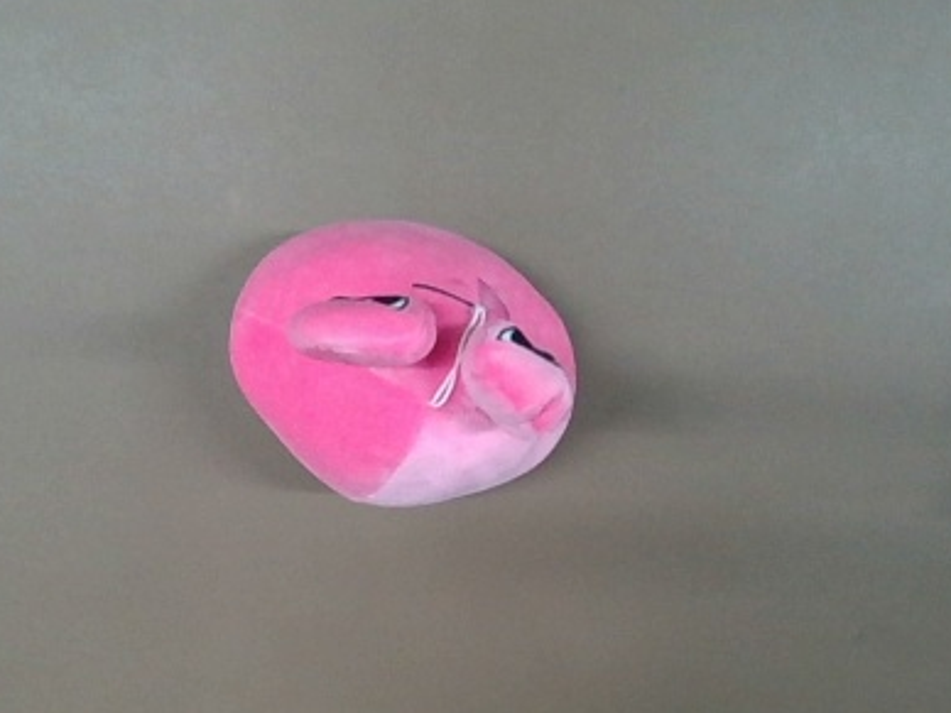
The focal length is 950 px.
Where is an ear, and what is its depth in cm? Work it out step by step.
Location: (361, 331)
Opposite edges: (287, 331), (435, 331)
Apparent span = 435 - 287 = 148 px
Physical span: about 6.3 cm
Depth = focal length * physical span / apparent span = 950 * 6.3 / 148 = 40.4 cm
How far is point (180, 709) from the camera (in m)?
0.628
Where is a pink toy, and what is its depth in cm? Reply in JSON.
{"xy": [403, 358], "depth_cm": 39.5}
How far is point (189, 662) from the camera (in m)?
0.621
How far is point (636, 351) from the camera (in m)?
0.564
